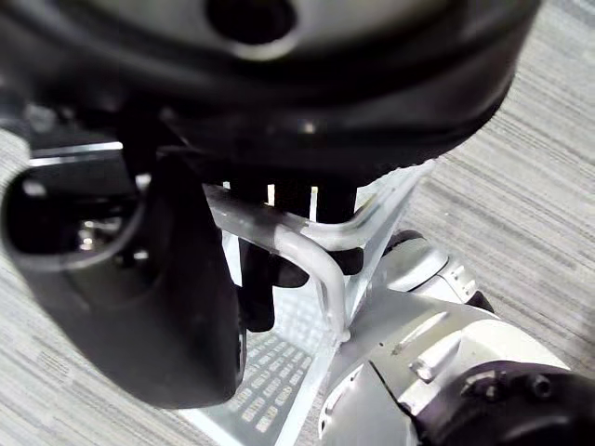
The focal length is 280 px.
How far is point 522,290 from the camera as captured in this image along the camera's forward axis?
0.58m

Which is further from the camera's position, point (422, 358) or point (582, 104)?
point (582, 104)

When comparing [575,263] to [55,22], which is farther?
[575,263]

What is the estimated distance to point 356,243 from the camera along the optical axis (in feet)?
0.32

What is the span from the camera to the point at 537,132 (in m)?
0.57

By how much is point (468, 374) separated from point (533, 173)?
0.63 metres

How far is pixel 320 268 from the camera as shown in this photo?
0.09m

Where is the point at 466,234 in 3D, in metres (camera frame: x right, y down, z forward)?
(0.345, 0.017, 0.592)

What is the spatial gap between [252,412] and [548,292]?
637mm

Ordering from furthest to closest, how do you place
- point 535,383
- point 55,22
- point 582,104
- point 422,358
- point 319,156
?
point 582,104
point 422,358
point 535,383
point 319,156
point 55,22

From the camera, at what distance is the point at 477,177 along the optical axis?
23.18 inches

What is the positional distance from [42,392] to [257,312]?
103.8 cm

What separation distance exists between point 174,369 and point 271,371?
26.1 centimetres

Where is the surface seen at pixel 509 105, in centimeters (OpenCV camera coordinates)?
(43.0, -25.3, 58.2)

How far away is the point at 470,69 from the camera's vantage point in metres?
0.05

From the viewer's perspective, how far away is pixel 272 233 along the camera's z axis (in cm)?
8.7

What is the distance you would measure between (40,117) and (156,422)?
888mm

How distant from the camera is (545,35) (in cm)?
57.2

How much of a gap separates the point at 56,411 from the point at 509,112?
1343mm

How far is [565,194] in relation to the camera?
1.863ft

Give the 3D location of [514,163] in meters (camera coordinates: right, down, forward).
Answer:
(0.439, -0.130, 0.580)

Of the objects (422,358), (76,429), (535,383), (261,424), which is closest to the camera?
(535,383)

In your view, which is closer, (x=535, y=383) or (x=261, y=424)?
(x=535, y=383)
